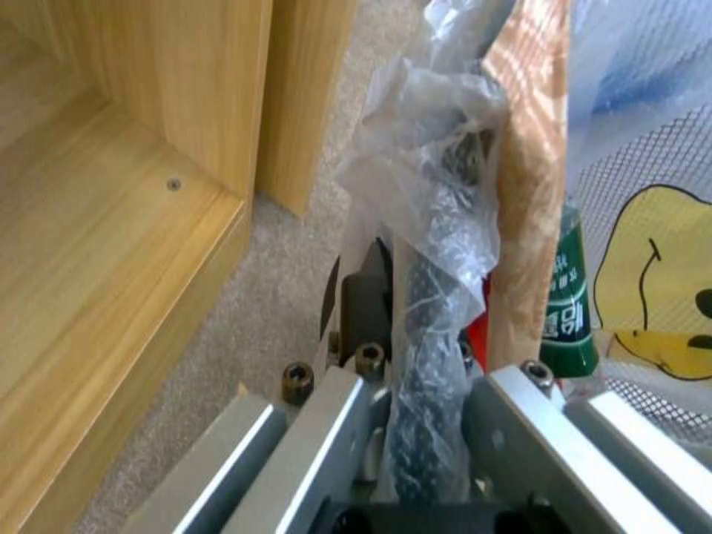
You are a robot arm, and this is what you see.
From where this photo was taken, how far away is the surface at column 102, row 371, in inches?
12.0 inches from the camera.
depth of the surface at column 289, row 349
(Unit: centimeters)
Around 46.3 centimeters.
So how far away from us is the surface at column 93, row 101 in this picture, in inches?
I'd estimate 16.2 inches.
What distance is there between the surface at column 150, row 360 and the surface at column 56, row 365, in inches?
Roughly 2.8 inches in a straight line.
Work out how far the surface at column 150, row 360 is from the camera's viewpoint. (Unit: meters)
0.343 meters.
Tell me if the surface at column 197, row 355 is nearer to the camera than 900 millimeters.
yep
